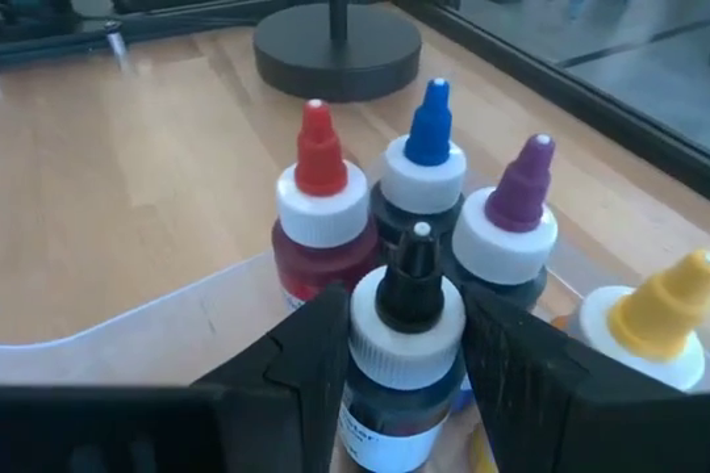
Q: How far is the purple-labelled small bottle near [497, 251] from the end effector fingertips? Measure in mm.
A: roughly 30 mm
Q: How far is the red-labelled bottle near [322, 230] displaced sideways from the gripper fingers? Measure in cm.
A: left 2.4 cm
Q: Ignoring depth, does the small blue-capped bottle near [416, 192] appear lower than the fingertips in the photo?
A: no
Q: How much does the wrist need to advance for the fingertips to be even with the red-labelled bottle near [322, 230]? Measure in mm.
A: roughly 23 mm
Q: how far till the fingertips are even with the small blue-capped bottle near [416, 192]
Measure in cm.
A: roughly 3.7 cm
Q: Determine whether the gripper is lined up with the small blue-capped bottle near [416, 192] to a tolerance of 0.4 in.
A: no
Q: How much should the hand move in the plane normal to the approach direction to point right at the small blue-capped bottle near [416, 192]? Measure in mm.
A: right 5 mm / up 21 mm
